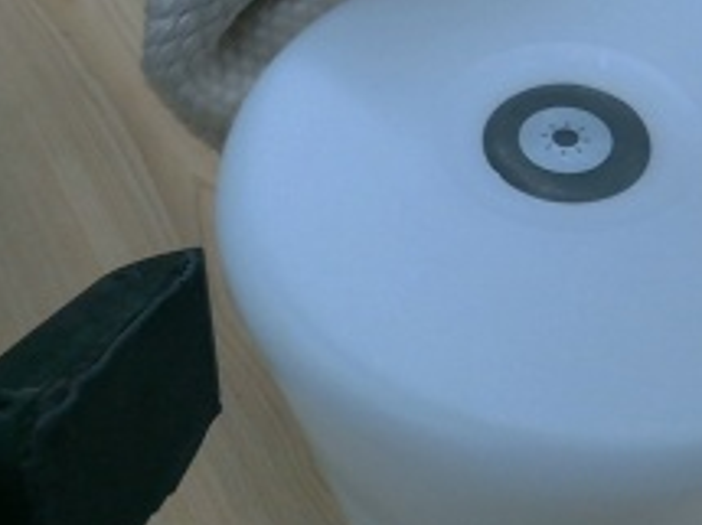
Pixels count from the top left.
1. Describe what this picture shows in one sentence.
A dark wheel-like disc with a pale centre lies on a large, round white object on a wooden surface, with grey textured material behind it and a dark gripper finger at the left.
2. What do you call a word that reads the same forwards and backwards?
It is called a palindrome.
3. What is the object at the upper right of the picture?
A dark ring with a pale centre, like a small wheel
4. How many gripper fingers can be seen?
One gripper finger can be seen.
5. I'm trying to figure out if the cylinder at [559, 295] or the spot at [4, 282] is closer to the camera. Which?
the cylinder at [559, 295]
